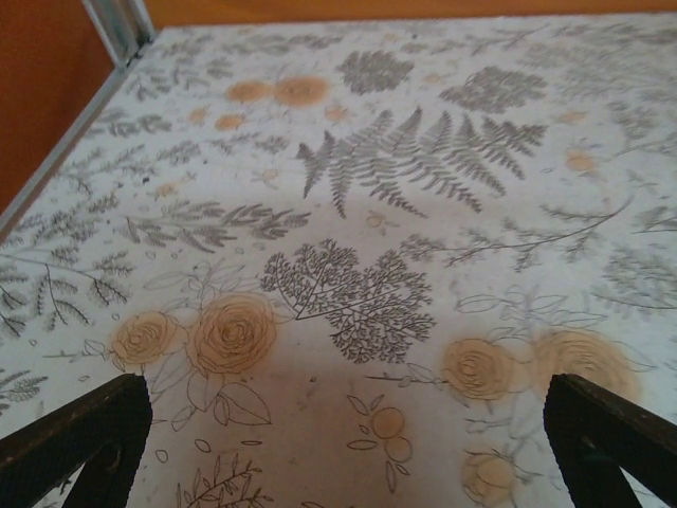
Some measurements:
> I want to know the distance between the gripper fingertips and the floral table cover at (x=349, y=235).
roughly 0.128 m
